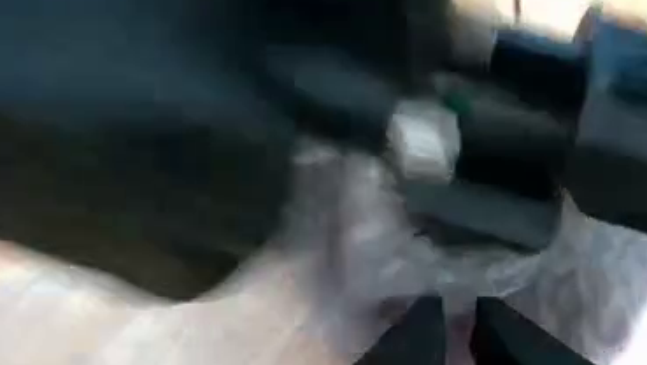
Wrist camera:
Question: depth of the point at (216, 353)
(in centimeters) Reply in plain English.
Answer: The point at (216, 353) is at a depth of 19.7 centimeters.

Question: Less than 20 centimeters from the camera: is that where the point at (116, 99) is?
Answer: yes

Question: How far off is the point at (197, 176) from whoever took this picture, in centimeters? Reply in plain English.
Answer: The camera is separated from the point at (197, 176) by 7.6 centimeters.

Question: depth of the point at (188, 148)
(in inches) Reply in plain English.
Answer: The distance between the lens and the point at (188, 148) is 2.8 inches.

